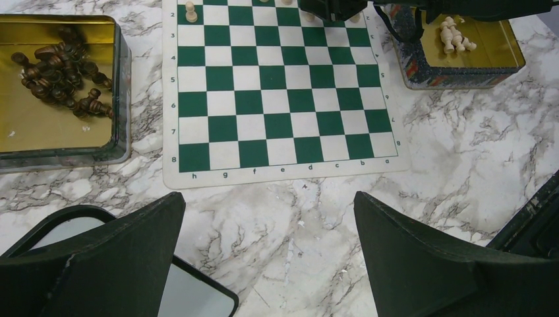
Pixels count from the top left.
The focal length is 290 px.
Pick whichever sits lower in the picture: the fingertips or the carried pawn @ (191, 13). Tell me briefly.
The fingertips are lower in the picture.

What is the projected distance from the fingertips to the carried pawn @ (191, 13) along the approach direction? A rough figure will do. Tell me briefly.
Approximately 0.35 metres.

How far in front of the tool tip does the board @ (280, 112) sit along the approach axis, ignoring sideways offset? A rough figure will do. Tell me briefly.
About 0.22 metres along the axis.

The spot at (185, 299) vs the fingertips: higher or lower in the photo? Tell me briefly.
The spot at (185, 299) is lower in the photo.

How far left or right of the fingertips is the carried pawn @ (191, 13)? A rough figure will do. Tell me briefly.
0.12 metres to the left, more or less.

